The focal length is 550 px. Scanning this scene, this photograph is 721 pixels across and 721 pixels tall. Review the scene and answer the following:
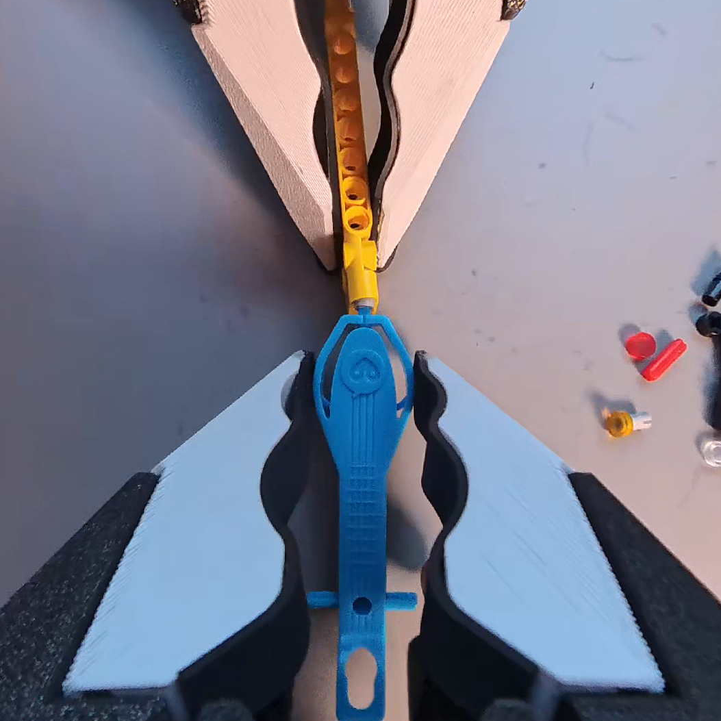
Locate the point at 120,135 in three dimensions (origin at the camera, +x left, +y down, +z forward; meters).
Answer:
(0.068, -0.062, 0.166)

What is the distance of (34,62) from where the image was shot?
0.553 feet

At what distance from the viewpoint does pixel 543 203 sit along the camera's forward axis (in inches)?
6.95

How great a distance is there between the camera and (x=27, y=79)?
0.167 m

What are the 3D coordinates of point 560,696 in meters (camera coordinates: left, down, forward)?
(-0.023, 0.039, 0.058)

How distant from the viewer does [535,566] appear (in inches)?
2.91

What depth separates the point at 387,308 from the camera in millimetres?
164

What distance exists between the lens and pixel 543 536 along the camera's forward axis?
79mm

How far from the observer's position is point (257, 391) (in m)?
0.116

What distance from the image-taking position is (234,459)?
0.096m

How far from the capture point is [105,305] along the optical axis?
155 millimetres

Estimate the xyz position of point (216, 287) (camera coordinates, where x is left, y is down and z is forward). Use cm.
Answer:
(4.0, -1.9, 16.0)
